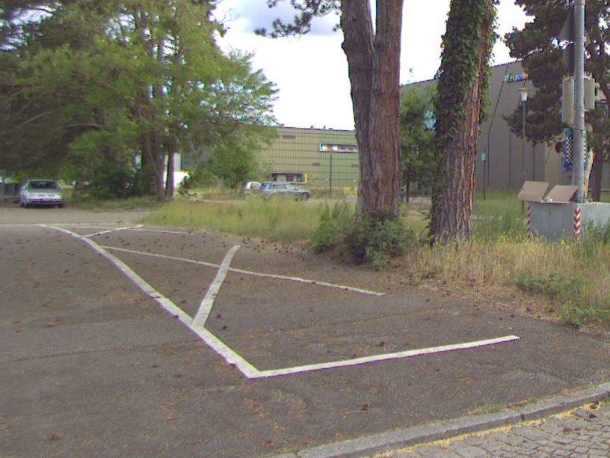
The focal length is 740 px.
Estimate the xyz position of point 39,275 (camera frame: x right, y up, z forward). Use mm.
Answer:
(-3290, -540, 10369)

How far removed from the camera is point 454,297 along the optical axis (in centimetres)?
857

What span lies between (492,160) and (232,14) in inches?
863

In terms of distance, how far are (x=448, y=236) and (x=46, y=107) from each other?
3978cm

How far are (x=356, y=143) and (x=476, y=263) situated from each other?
3760 millimetres

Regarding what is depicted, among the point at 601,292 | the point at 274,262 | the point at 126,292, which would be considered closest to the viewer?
the point at 601,292

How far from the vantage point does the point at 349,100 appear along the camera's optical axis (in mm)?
12701

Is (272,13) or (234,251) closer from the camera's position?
(234,251)

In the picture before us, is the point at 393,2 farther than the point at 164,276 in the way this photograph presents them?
Yes

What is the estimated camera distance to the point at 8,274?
10.4 metres

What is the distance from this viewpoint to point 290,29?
58.6 ft

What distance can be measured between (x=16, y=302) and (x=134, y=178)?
34755 mm

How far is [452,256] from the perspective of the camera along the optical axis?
33.6 ft

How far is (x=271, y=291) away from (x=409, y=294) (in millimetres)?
1629

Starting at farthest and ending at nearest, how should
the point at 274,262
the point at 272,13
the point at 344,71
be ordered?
the point at 272,13 → the point at 344,71 → the point at 274,262

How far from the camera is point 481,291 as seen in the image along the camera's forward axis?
28.4 feet

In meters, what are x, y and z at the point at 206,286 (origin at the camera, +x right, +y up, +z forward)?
(-1.16, -0.67, 9.58)

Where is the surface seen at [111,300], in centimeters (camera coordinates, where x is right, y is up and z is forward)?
(-202, -72, 865)

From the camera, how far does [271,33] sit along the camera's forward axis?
59.3 ft

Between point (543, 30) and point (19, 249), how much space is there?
1139 inches

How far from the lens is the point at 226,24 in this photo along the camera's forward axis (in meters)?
45.2

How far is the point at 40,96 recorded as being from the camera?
51.0m

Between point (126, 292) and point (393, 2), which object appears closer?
point (126, 292)
